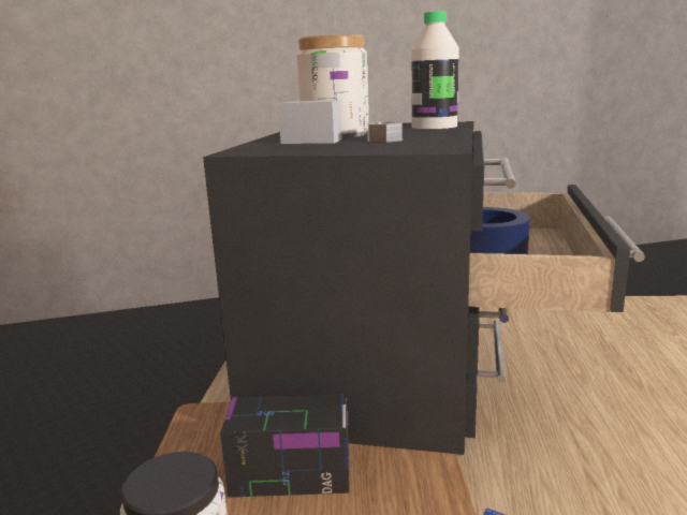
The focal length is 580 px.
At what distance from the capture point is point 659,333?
91.8cm

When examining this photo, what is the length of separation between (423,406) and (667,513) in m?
0.250

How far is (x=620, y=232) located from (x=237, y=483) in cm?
52.9

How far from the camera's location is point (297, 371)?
658mm

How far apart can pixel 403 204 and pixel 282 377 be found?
0.810ft

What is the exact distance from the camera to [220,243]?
0.628m

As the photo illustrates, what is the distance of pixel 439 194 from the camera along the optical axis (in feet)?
1.843

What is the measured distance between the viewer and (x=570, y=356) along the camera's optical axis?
856mm

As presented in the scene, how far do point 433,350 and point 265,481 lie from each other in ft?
0.715

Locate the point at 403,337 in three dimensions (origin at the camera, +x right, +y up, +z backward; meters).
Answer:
(0.063, -0.085, -0.617)

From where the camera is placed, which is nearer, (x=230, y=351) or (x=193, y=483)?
(x=193, y=483)

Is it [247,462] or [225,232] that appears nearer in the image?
[247,462]

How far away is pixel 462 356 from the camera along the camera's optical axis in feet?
1.998

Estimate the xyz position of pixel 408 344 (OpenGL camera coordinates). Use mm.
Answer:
(69, -93, -618)

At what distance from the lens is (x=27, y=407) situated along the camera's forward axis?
2.332 m

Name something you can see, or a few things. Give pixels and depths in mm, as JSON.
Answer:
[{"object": "block", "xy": [310, 121], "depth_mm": 678}, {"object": "nut", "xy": [384, 131], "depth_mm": 658}, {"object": "jar", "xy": [336, 76], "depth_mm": 699}, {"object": "box", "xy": [286, 445], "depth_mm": 575}]

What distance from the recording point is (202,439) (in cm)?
69.2
